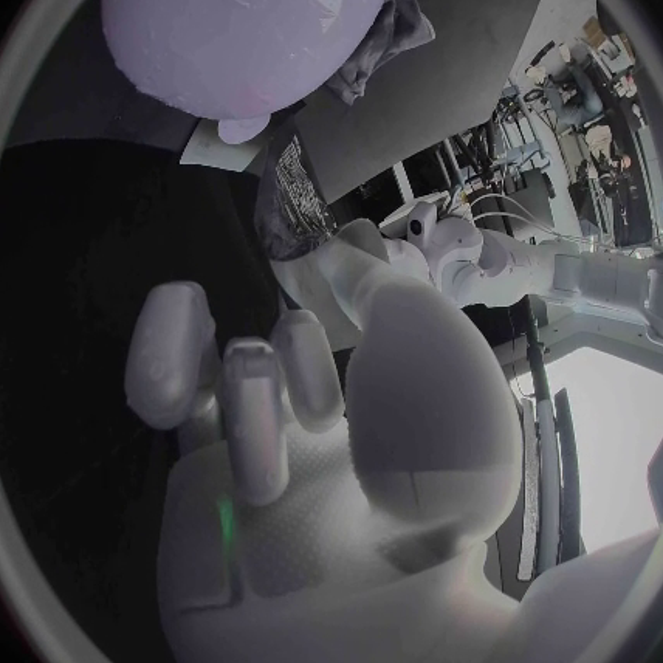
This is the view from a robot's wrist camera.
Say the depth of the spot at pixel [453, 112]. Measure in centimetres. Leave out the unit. 34
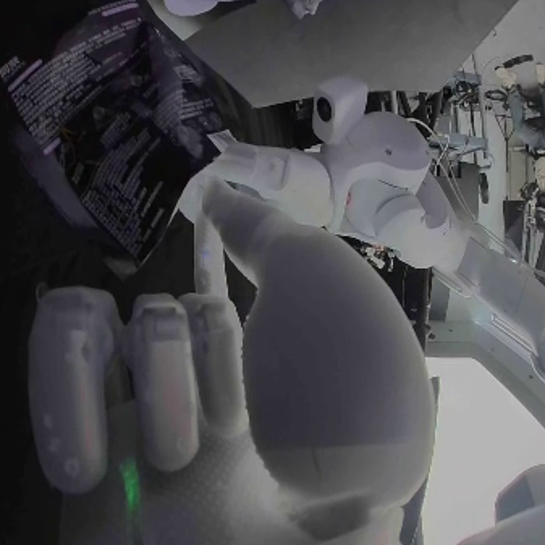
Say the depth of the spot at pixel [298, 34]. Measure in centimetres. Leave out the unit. 32
